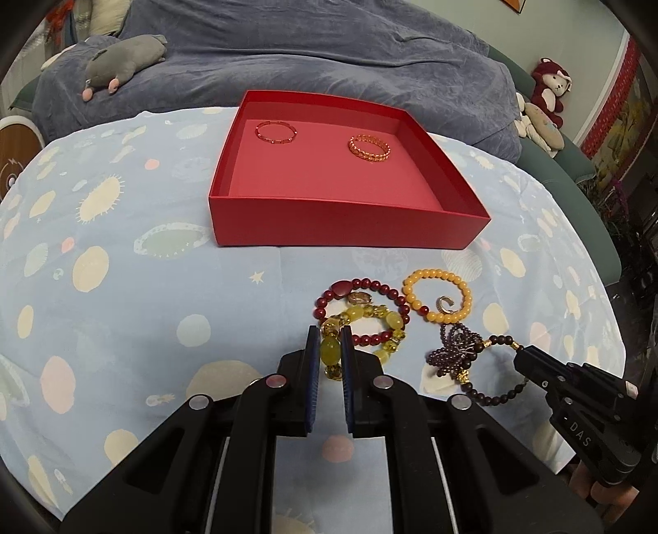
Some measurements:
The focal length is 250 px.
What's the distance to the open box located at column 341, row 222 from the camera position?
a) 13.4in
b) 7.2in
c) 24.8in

b

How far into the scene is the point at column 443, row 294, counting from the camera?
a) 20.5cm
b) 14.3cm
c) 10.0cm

a

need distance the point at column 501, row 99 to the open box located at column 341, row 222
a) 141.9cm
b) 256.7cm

a

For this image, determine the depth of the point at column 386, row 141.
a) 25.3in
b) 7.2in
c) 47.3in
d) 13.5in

d

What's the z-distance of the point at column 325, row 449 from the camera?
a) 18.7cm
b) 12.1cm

b

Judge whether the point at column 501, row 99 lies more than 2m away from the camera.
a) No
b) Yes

a

